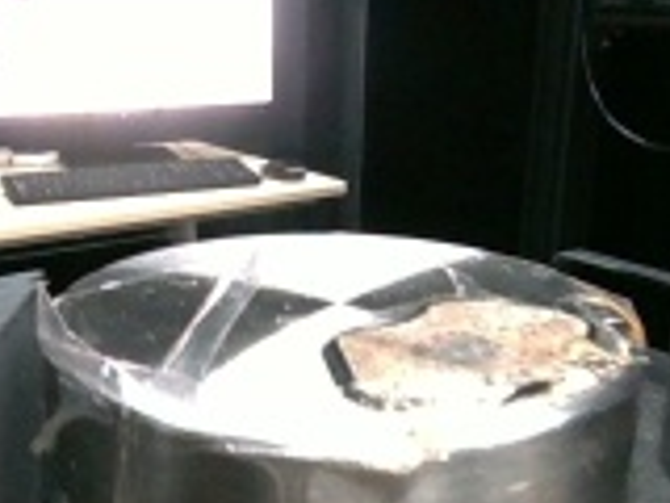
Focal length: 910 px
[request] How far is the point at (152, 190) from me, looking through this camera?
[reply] ~1400 mm
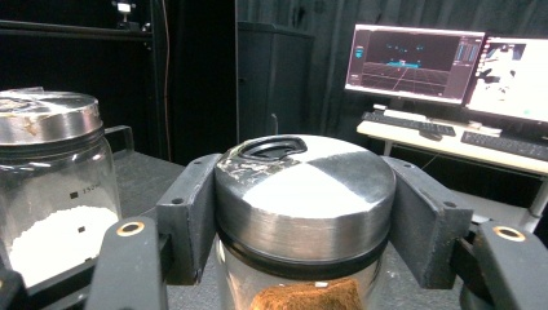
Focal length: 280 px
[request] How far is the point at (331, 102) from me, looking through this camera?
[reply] ~1917 mm
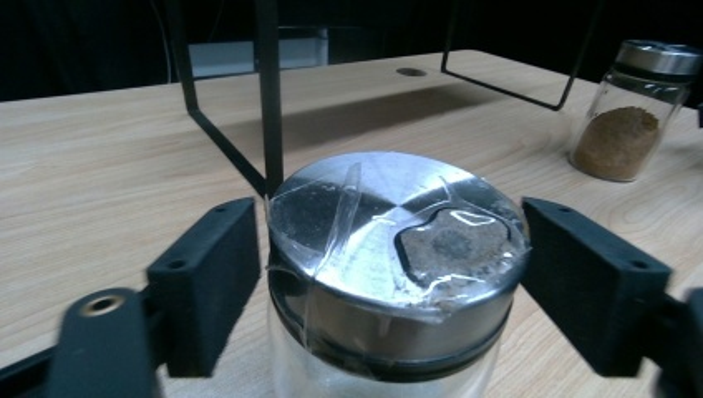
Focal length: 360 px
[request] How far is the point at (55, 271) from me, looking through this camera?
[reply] ~179 mm
